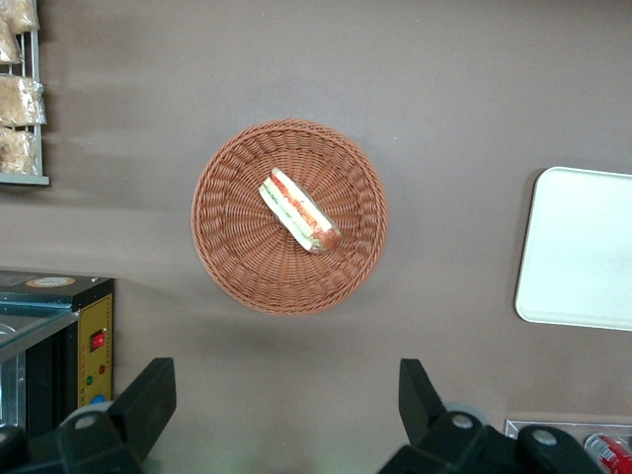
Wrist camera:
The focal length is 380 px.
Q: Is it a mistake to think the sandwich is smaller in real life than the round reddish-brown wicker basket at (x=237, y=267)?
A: no
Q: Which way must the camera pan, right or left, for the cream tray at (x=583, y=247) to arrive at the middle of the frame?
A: right
